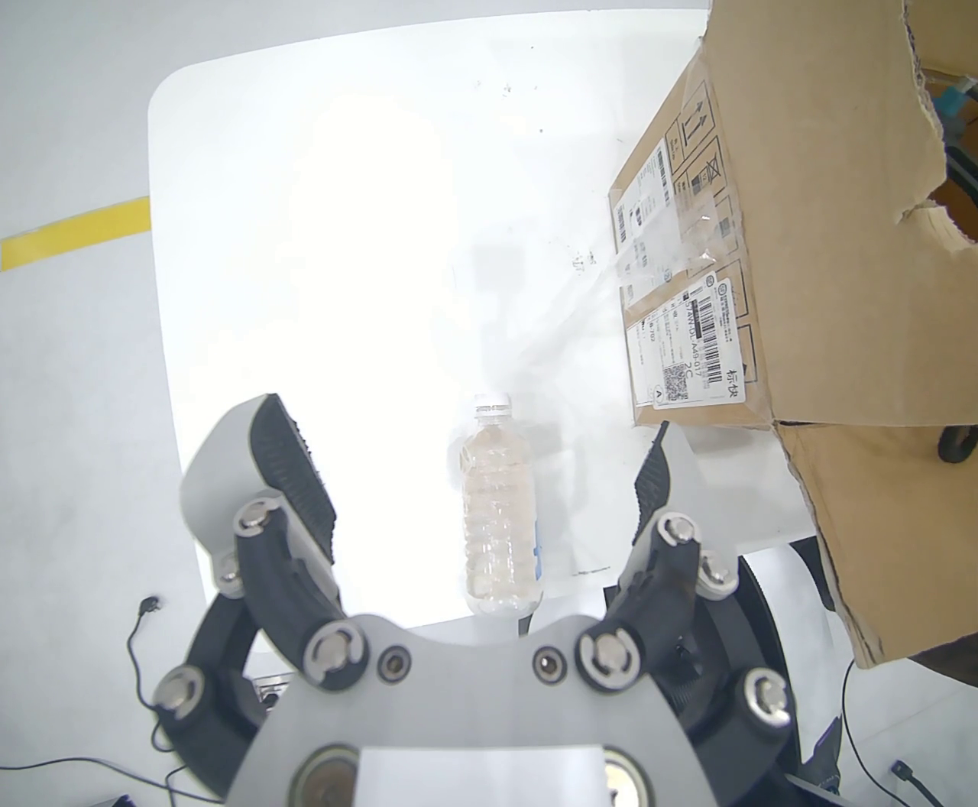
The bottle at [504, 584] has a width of 57 millimeters.
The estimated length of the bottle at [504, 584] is 170 millimeters.
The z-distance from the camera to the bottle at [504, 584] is 278 millimeters.
